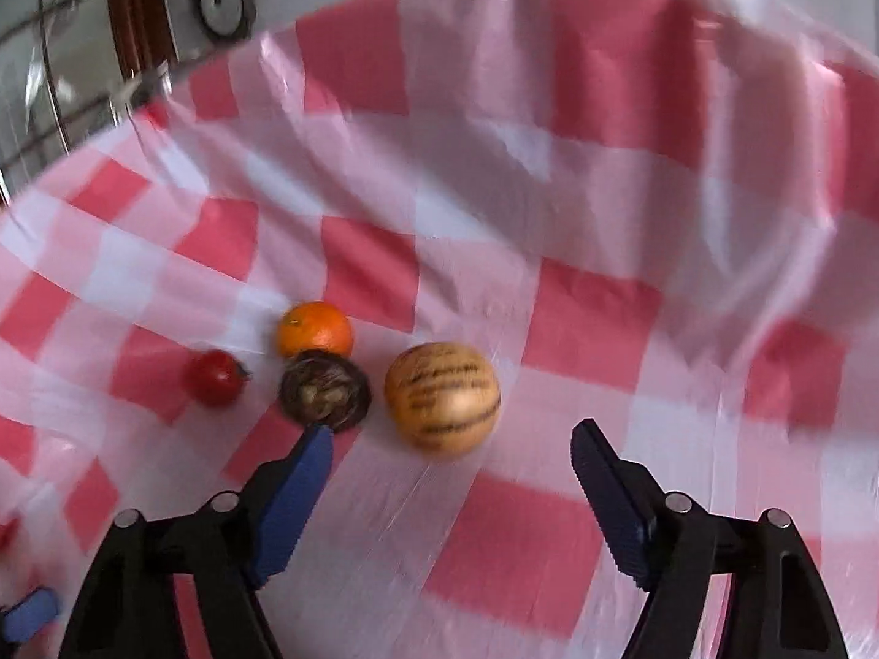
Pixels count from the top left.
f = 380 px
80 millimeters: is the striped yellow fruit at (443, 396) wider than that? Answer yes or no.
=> no
